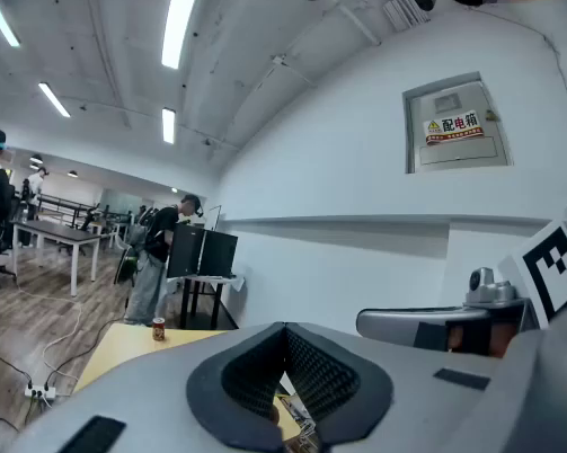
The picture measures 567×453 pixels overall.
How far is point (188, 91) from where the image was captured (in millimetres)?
2179

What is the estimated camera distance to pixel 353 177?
0.943m

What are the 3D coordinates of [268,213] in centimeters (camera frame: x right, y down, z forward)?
(-14.2, -12.7, 165.1)

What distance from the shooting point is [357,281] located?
907mm

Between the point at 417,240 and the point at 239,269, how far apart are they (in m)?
2.123

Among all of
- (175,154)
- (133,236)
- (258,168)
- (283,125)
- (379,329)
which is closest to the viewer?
(379,329)

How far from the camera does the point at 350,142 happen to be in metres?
1.029

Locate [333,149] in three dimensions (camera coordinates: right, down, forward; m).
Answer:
(0.353, -0.557, 1.149)

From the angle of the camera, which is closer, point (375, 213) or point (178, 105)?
point (375, 213)

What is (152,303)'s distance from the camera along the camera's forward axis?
56.67 inches

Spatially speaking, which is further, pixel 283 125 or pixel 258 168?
pixel 258 168

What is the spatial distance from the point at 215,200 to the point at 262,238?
2814mm

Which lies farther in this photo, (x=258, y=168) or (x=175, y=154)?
(x=175, y=154)

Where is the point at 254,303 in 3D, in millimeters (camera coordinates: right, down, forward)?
(-326, 856, 1761)

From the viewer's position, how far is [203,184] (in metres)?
4.519

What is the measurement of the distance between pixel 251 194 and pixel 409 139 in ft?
5.906

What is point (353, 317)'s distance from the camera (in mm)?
857

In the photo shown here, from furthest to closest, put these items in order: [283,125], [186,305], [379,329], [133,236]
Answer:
1. [283,125]
2. [186,305]
3. [133,236]
4. [379,329]

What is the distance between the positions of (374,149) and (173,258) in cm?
161.0

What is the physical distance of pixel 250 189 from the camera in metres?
2.264

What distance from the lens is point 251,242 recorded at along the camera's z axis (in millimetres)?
2192

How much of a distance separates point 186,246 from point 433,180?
1.724 m

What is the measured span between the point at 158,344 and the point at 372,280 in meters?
1.064
